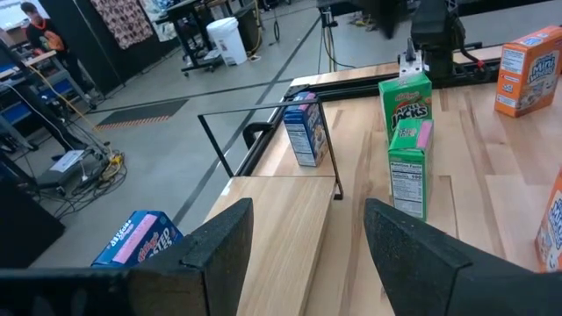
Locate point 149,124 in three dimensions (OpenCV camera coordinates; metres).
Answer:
(-1.616, -0.441, 3.423)

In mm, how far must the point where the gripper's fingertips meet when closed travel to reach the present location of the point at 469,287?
61

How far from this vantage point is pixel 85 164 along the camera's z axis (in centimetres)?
293.1

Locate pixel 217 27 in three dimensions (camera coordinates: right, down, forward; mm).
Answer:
(-922, -1856, 3945)

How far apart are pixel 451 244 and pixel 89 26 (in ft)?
19.23

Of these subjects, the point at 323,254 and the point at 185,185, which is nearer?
the point at 323,254

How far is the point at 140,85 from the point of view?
196.85 inches

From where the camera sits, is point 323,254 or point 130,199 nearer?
point 323,254

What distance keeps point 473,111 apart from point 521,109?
7.0 cm

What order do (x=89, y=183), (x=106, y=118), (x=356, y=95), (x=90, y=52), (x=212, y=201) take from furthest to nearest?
(x=90, y=52)
(x=106, y=118)
(x=89, y=183)
(x=212, y=201)
(x=356, y=95)

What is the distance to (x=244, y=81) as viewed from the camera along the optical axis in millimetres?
3613

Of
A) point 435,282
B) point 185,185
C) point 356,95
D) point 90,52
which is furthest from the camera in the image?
point 90,52

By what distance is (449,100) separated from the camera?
58.0 cm

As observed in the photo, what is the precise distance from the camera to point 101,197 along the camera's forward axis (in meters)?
2.42

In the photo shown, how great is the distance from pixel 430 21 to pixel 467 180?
324 mm

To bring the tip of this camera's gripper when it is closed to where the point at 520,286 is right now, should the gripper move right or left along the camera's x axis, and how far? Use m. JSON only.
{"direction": "right", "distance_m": 0.027}

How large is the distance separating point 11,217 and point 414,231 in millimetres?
2606

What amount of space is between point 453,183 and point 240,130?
232.8 cm

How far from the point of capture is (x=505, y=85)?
475 millimetres

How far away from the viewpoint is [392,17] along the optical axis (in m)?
0.38

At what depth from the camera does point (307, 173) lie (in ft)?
1.76

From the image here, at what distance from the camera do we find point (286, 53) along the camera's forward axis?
3991 millimetres

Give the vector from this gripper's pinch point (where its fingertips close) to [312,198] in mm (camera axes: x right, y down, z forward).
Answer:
(32, 37, 309)

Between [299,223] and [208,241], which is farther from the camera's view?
[299,223]

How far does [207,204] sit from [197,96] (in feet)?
7.25

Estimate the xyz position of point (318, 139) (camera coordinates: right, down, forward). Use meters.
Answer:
(0.065, -0.040, 0.530)

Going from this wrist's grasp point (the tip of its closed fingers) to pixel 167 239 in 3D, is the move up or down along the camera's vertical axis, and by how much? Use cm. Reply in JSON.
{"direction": "down", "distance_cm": 6.5}
